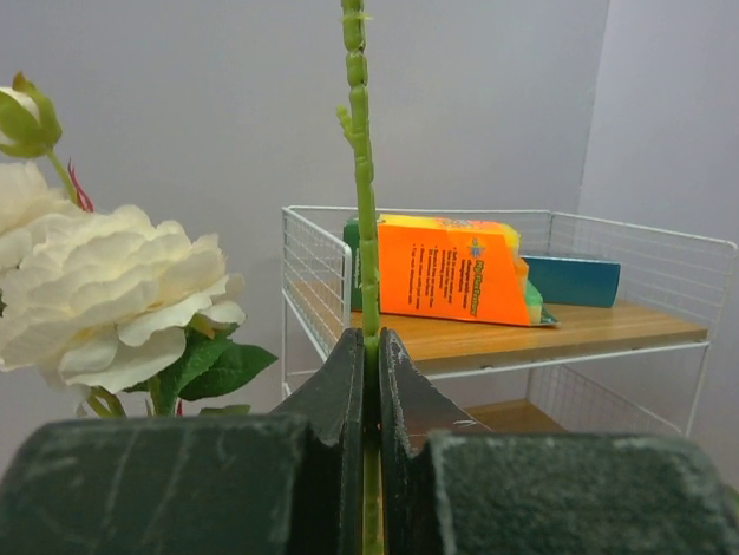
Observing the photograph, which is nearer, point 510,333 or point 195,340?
point 195,340

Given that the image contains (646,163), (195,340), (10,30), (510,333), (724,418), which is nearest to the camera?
(195,340)

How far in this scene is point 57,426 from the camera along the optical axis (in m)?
0.03

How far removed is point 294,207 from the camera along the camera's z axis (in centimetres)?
43.2

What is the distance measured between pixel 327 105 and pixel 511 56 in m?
0.22

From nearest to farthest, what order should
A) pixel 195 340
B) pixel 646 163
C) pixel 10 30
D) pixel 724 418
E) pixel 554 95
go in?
pixel 195 340 → pixel 10 30 → pixel 724 418 → pixel 646 163 → pixel 554 95

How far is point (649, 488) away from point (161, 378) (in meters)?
0.15

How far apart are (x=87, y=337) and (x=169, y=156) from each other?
0.31 m

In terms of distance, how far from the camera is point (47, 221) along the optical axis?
6.39 inches

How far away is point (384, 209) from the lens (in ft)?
1.59

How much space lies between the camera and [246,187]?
17.15 inches

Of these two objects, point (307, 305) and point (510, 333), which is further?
point (307, 305)

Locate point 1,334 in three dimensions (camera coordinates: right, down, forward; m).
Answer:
(-0.100, 0.016, 0.126)

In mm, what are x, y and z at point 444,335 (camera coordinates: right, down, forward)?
(50, 39, 311)

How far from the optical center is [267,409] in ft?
1.66

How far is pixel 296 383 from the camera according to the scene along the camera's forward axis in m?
0.49

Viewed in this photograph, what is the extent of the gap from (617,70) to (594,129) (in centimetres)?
6.6

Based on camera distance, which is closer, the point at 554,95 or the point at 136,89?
the point at 136,89

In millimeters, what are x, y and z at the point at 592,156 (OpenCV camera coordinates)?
(269, -146, 555)

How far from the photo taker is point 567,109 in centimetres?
53.8

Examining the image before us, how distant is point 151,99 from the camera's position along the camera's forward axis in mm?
393

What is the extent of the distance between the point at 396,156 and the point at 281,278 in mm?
171

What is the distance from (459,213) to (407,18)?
197 millimetres
